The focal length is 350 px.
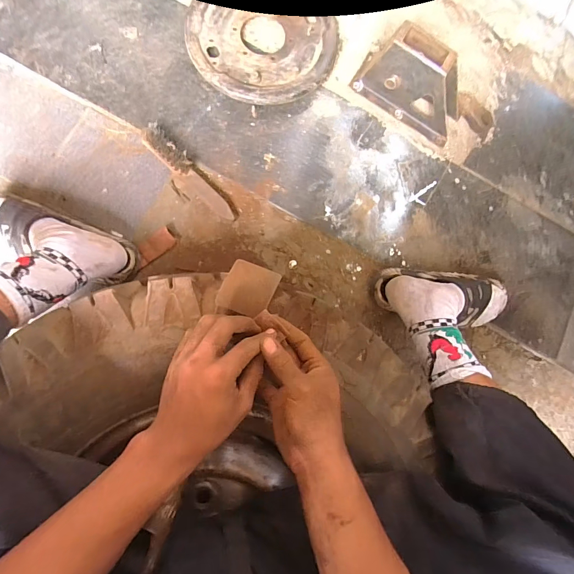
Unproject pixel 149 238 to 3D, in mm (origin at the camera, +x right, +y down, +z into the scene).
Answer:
(-253, -89, 643)

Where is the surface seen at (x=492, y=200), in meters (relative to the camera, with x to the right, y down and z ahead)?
(0.438, -0.184, 0.741)

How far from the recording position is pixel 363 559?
11.96 inches

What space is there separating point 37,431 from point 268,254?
0.44 metres

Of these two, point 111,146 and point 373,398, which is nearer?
point 373,398

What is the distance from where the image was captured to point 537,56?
2.580 ft

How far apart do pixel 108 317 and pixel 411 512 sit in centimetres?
43.6

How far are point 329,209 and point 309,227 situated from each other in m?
0.05

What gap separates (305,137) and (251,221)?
0.677ft

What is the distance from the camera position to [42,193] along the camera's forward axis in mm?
618

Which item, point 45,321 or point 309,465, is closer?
point 309,465

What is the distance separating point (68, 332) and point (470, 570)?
52.5 centimetres

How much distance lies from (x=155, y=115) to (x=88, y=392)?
0.51 meters

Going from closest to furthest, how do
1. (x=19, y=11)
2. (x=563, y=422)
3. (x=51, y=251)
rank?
(x=51, y=251)
(x=19, y=11)
(x=563, y=422)

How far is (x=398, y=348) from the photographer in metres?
0.70

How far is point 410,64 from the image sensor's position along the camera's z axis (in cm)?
62.2

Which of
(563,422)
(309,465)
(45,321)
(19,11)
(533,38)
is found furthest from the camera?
(533,38)

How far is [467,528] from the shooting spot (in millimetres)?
373

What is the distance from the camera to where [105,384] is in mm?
430

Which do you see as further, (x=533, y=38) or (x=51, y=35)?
(x=533, y=38)

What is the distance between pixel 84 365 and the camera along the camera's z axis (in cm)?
42.8

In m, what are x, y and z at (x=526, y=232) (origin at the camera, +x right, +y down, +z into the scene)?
(0.515, -0.117, 0.747)

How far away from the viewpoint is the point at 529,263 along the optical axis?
2.420ft
